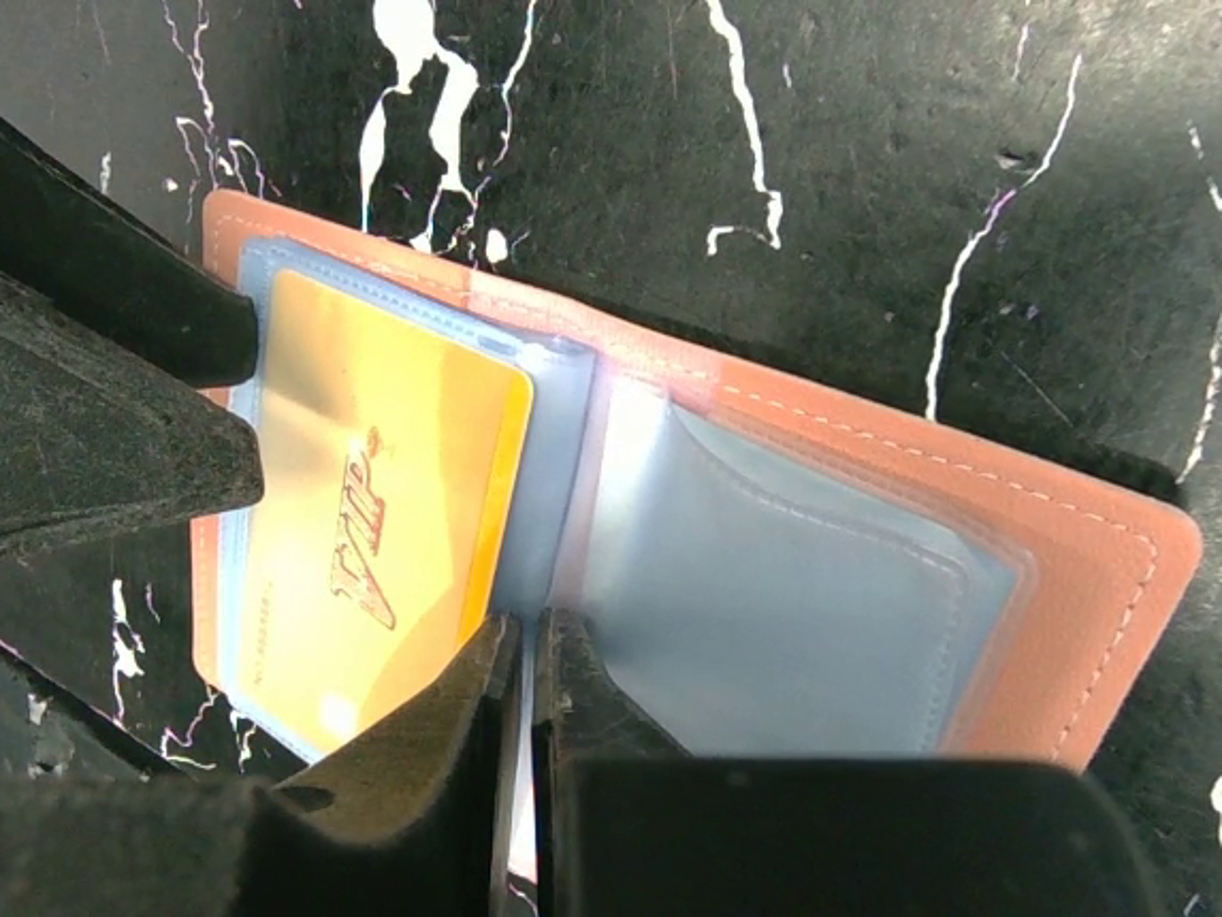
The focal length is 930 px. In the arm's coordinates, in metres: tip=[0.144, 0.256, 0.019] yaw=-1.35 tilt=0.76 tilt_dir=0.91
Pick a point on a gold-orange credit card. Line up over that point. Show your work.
Gold-orange credit card: at (372, 512)
Where the gripper would land: (550, 614)
Error right in the picture ≈ -0.026 m
Error up in the picture ≈ 0.017 m
Picture right, in the arm's axes = (cos(yaw), sin(yaw)) = (cos(-1.35), sin(-1.35)) = (0.219, -0.976)
Picture up, in the arm's axes = (-sin(yaw), cos(yaw)) = (0.976, 0.219)
Move = error right × picture right + error up × picture up = -0.026 × (0.219, -0.976) + 0.017 × (0.976, 0.219) = (0.011, 0.029) m
Goal = tip + move = (0.144, 0.256) + (0.011, 0.029) = (0.155, 0.285) m
Length of the move = √(0.011² + 0.029²) = 0.031 m
Lined up to begin with (within 0.02 m)? 0.031 ≥ 0.02, so no
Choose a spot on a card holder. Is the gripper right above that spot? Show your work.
Card holder: at (1080, 572)
Where the gripper would land: (550, 614)
Error right in the picture ≈ 0.076 m
Error up in the picture ≈ 0.023 m
Picture right, in the arm's axes = (cos(yaw), sin(yaw)) = (cos(-1.35), sin(-1.35)) = (0.219, -0.976)
Picture up, in the arm's axes = (-sin(yaw), cos(yaw)) = (0.976, 0.219)
Move = error right × picture right + error up × picture up = 0.076 × (0.219, -0.976) + 0.023 × (0.976, 0.219) = (0.039, -0.069) m
Goal = tip + move = (0.144, 0.256) + (0.039, -0.069) = (0.183, 0.187) m
Length of the move = √(0.039² + (-0.069)²) = 0.079 m
Lined up (within 0.02 m)? 0.079 ≥ 0.02, so no
